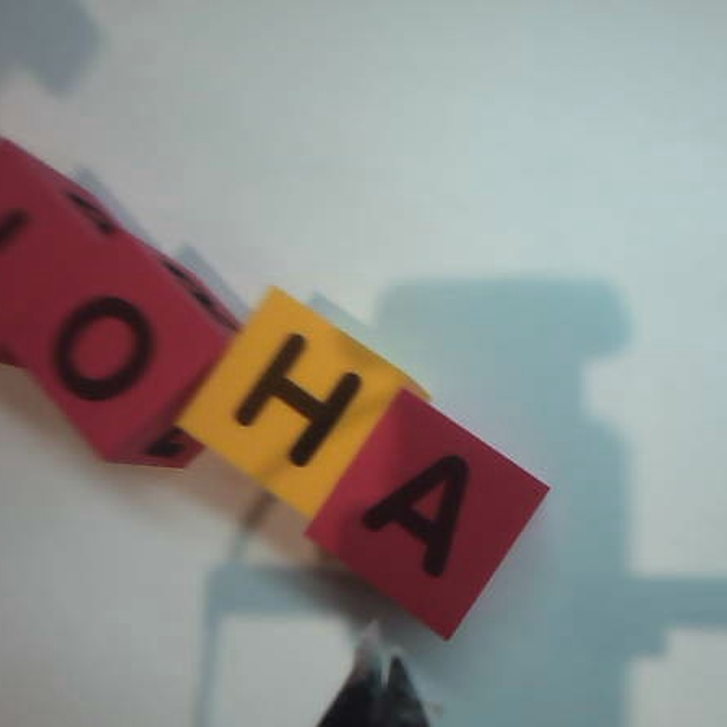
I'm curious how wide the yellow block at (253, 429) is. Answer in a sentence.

Measured across, the yellow block at (253, 429) comes to 49mm.

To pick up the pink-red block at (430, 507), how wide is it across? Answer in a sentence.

The pink-red block at (430, 507) is approximately 50mm in width.

